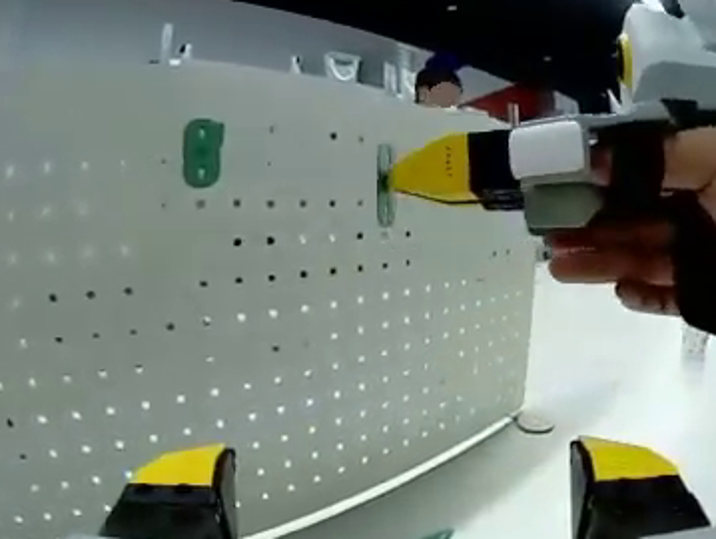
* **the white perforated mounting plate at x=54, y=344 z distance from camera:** 210 millimetres
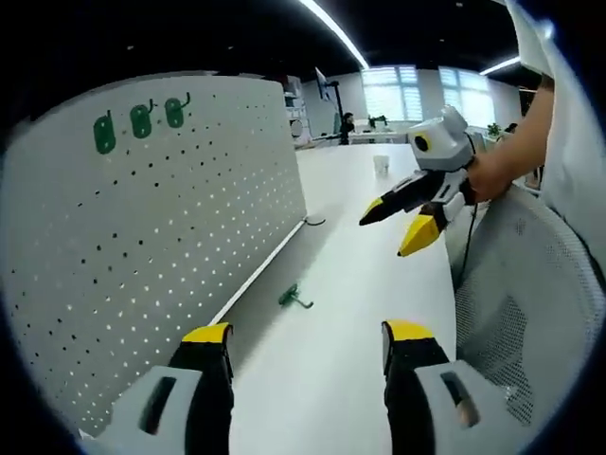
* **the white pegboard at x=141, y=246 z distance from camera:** 177 millimetres
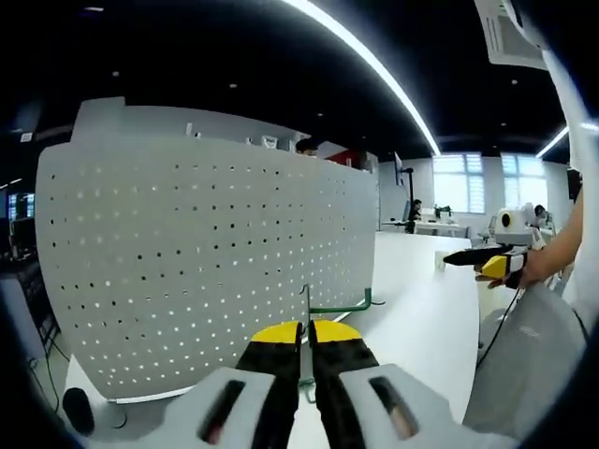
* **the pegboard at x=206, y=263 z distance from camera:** 231 millimetres
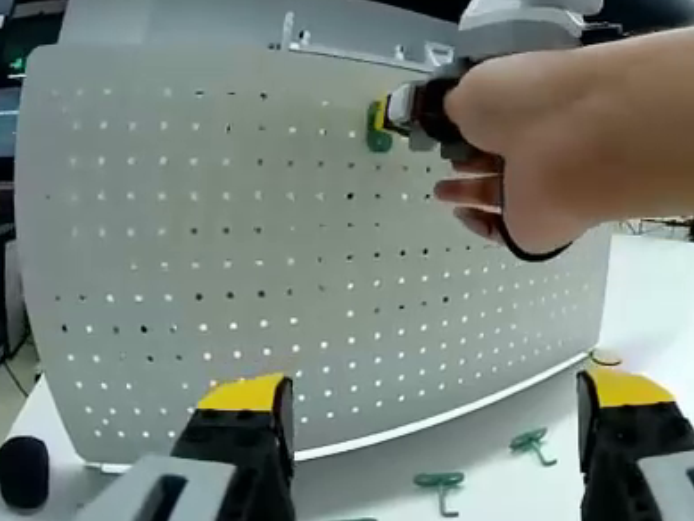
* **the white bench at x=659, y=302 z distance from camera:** 662 millimetres
